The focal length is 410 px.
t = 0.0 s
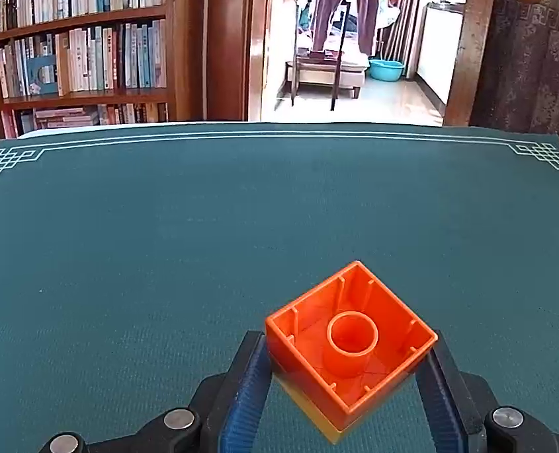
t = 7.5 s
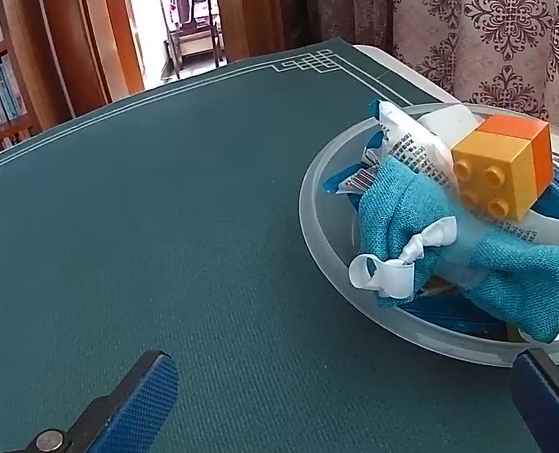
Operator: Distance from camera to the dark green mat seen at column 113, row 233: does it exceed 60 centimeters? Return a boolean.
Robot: False
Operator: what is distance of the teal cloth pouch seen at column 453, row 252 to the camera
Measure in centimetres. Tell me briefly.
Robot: 15.4 centimeters, roughly.
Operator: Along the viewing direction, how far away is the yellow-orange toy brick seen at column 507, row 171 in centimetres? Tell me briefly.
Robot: Around 14.2 centimeters.
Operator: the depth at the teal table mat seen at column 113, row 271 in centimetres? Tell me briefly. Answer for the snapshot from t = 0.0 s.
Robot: Estimated at 25.9 centimeters.
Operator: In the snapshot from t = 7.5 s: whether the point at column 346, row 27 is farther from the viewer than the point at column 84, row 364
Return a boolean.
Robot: True
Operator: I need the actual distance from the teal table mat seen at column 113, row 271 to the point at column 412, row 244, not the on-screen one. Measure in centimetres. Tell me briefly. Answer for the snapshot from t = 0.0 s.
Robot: Somewhere around 21.2 centimeters.
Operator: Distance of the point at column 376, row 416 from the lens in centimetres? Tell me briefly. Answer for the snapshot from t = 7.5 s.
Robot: Looks like 16.6 centimeters.
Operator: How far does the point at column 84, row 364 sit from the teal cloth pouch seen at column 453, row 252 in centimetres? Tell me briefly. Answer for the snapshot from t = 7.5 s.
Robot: Looks like 20.6 centimeters.
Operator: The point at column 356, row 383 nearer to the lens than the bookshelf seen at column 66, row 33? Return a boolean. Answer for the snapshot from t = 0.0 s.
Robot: True
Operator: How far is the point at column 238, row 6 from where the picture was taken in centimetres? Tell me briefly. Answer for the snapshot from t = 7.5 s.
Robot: Looks like 52.3 centimeters.
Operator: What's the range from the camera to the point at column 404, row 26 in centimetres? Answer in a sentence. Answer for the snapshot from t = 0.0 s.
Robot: The camera is 366.8 centimeters from the point at column 404, row 26.
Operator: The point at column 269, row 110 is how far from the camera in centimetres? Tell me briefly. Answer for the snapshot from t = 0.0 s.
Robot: Somewhere near 269.0 centimeters.
